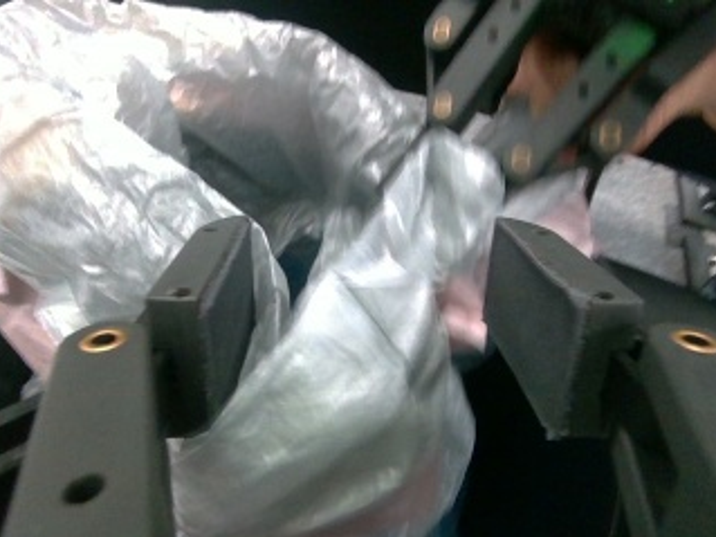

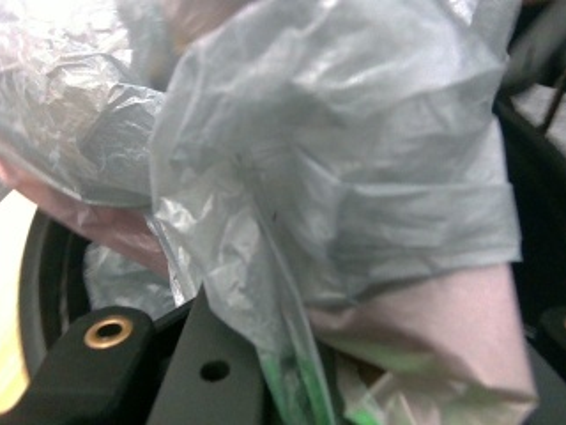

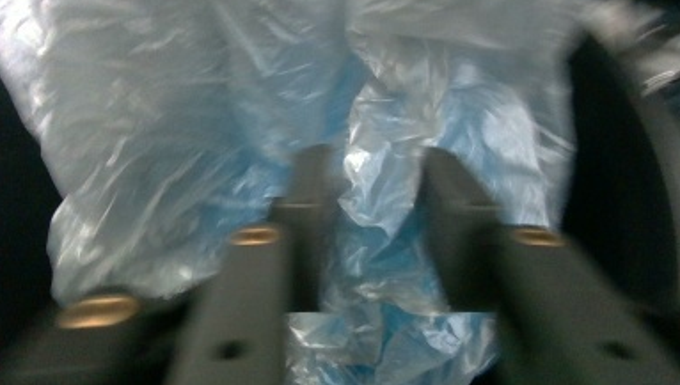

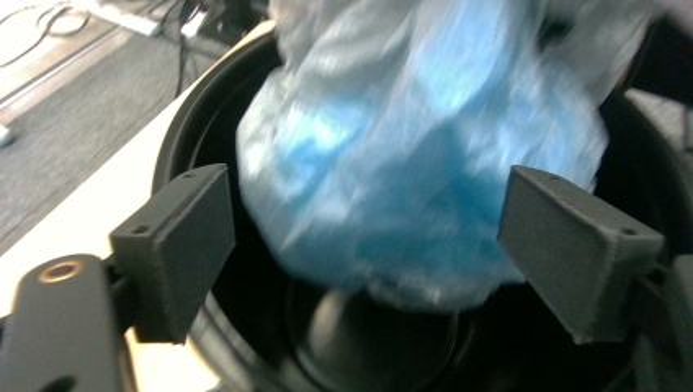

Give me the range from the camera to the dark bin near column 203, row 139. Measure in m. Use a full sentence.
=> From where the picture was taken, the dark bin near column 203, row 139 is about 0.188 m away.
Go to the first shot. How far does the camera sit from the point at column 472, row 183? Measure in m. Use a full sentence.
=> As far as I can tell, the point at column 472, row 183 is 0.150 m from the camera.
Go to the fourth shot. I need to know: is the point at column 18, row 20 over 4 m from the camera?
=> No.
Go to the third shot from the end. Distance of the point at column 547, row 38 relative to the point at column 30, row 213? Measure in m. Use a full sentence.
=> The direct distance between the point at column 30, row 213 and the point at column 547, row 38 works out to 0.531 m.
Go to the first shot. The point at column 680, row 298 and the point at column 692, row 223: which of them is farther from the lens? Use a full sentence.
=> Of the point at column 680, row 298 and the point at column 692, row 223, the more distant from the viewpoint is the point at column 692, row 223.
